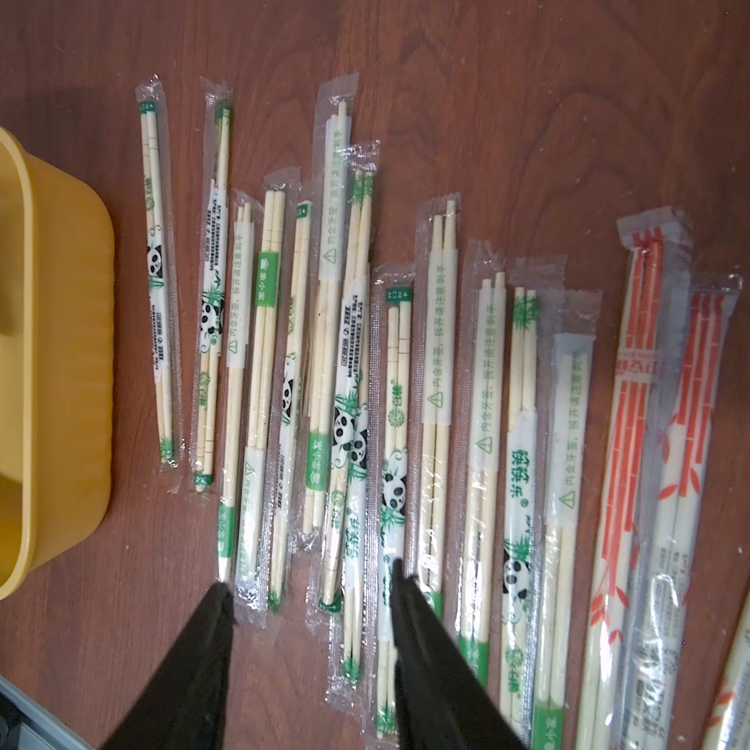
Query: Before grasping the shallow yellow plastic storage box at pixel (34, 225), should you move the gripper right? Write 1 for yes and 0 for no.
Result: 0
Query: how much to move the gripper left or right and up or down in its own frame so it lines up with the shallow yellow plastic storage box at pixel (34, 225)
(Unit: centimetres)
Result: You'd move 14.0 cm to the left and 5.6 cm up.
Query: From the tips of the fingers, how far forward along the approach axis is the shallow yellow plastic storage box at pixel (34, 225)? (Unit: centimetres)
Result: Estimated 14.7 cm.
